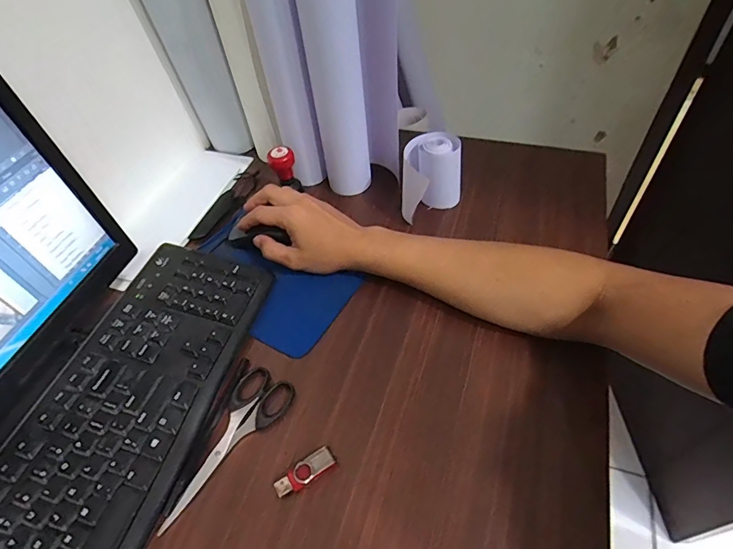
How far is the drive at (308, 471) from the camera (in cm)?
36.3
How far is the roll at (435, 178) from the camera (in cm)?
53.5
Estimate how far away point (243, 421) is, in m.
0.39
